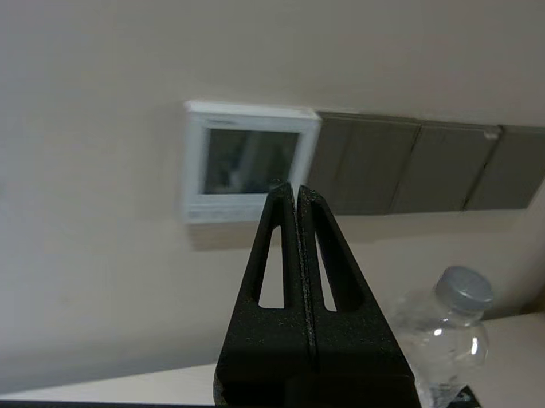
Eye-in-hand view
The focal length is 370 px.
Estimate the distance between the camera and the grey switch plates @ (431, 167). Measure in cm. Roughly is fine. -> 31
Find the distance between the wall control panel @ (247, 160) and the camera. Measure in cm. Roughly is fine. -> 25
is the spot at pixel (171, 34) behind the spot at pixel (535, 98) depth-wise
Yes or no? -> No.
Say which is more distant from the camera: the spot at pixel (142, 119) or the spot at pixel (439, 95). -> spot at pixel (439, 95)
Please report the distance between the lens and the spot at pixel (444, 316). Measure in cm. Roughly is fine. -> 24
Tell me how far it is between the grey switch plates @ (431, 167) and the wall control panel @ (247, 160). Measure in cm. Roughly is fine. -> 16
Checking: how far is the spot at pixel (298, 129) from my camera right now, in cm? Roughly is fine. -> 25
